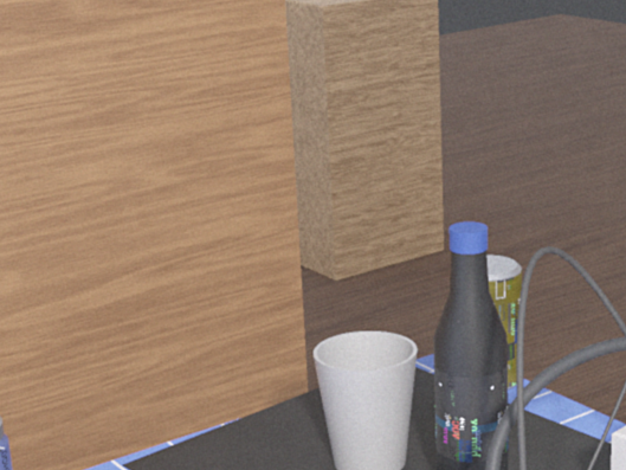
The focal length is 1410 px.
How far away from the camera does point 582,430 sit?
128.1 centimetres

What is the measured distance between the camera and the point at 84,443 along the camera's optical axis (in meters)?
1.615

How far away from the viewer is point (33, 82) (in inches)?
58.33

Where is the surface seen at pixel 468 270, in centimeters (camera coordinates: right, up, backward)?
(12.2, -2.8, -111.1)

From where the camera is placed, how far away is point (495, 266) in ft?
4.429

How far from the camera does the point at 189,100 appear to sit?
159.2cm

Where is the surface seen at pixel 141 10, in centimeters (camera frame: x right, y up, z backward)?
(-18.5, 24.2, -153.3)

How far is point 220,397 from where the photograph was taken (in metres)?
1.708

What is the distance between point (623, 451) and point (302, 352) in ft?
2.431

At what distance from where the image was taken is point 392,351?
124.4 centimetres

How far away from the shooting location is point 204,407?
5.570 ft

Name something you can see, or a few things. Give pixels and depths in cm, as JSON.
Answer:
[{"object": "cup", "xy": [367, 400], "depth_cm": 118.0}, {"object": "bottle", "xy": [469, 373], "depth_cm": 112.2}]
